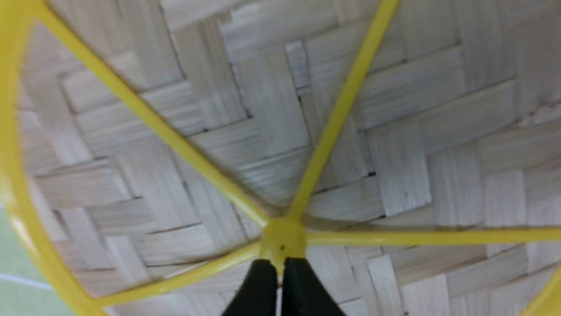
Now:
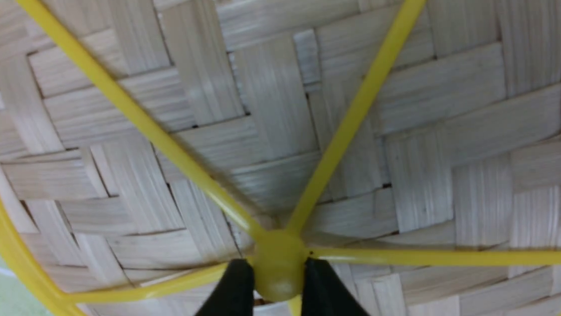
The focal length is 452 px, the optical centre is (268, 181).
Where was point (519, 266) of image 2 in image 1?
[496, 245]
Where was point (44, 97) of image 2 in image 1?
[75, 114]
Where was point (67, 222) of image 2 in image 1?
[96, 227]
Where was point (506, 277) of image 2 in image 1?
[486, 256]
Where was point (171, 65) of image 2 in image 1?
[184, 78]
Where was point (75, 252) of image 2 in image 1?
[104, 256]
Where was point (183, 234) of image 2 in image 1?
[199, 228]
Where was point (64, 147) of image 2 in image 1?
[93, 157]
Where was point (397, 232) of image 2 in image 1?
[384, 215]
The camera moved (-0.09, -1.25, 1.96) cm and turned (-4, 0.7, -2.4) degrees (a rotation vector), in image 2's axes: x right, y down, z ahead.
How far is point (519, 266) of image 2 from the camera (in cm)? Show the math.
Same point in image 1: (496, 245)
Lens distortion: small
With the camera's turn undone = (496, 245) rotated by (4, -0.7, 2.4) degrees = (485, 222)
Parallax in y = 222 − 266 = -44 px
Pixels from centre = 222 − 181 = 41 px
Depth = (focal length × move down − pixels from centre × move ahead) / parallax = (452 × (-1.25) − 41 × 1.96) / (-44) = (-565 − 80.36) / (-44) = -645.36 / (-44) = 14.7 cm
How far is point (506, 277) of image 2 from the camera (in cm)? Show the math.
Same point in image 1: (486, 256)
Lens distortion: small
With the camera's turn undone = (486, 256) rotated by (4, -0.7, 2.4) degrees = (475, 232)
Parallax in y = 232 − 277 = -45 px
Pixels from centre = 232 − 181 = 51 px
Depth = (focal length × move down − pixels from centre × move ahead) / parallax = (452 × (-1.25) − 51 × 1.96) / (-45) = (-565 − 99.96) / (-45) = -664.96 / (-45) = 14.8 cm
